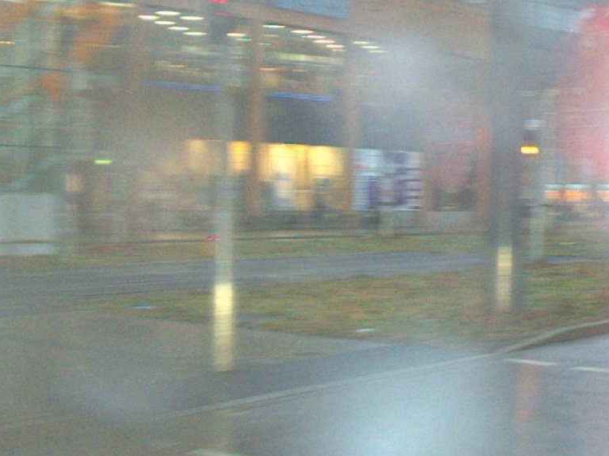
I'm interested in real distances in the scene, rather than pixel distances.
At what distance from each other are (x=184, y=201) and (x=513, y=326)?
5149 centimetres

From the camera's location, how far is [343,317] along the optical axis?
15.1m

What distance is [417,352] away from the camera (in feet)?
39.6

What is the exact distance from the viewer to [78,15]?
1392cm

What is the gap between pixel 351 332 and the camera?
13.6 meters

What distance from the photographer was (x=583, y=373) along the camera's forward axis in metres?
11.1

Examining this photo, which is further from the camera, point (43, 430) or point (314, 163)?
point (314, 163)

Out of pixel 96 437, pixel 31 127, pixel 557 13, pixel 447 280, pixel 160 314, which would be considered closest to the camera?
pixel 96 437

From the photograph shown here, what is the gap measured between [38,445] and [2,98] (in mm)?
6598

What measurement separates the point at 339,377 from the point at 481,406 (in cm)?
161

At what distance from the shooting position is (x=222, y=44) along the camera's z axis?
421 inches

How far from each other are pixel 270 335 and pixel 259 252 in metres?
19.7

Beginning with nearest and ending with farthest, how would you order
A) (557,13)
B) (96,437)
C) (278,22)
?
(96,437) → (557,13) → (278,22)

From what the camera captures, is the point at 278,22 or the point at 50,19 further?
the point at 278,22

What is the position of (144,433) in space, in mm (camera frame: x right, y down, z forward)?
(-1013, 1247, 8338)

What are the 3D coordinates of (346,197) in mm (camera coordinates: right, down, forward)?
(2386, -1640, 73397)

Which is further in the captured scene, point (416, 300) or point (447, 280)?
point (447, 280)

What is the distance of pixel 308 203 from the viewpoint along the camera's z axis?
71.1 metres

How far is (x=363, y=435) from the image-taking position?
8.35 m

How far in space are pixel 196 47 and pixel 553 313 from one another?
6265 mm

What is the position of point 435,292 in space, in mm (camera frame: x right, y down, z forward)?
(2002, 938, 19761)

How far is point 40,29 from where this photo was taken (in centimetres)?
1384

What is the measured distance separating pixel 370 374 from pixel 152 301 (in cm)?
743
